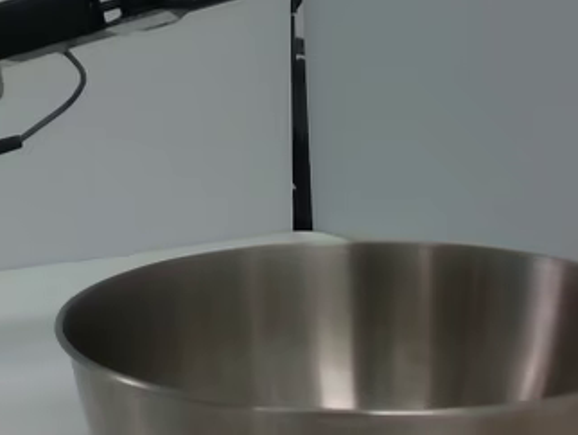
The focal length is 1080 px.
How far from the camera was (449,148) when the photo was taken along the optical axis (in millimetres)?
840

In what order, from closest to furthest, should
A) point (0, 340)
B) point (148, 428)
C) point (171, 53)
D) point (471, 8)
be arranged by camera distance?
1. point (148, 428)
2. point (0, 340)
3. point (471, 8)
4. point (171, 53)

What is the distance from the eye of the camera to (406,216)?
90.2 cm

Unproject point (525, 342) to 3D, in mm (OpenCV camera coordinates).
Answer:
(93, 49, 443)

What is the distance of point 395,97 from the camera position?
89.0cm

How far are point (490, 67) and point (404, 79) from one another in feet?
0.34

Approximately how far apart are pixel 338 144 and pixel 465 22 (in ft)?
0.69

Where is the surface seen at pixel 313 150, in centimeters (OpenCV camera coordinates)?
(2.3, -6.3, 101.7)

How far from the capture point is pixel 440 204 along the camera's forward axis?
2.827 feet

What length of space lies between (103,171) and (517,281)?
0.54 metres

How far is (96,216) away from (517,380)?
1.808 feet

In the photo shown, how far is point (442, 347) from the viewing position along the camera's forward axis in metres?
0.47

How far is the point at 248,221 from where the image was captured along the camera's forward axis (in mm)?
1006

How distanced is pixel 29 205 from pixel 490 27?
1.296 ft

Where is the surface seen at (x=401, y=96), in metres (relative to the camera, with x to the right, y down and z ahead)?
(0.090, -0.098, 0.884)

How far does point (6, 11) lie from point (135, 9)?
0.06 metres

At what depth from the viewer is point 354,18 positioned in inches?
36.36

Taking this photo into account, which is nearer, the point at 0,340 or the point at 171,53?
the point at 0,340

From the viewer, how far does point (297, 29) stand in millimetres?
997

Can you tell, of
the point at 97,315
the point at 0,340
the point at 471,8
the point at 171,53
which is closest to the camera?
the point at 97,315

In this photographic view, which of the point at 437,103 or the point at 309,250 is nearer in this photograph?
the point at 309,250

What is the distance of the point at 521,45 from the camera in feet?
2.48

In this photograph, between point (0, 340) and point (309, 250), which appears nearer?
point (309, 250)
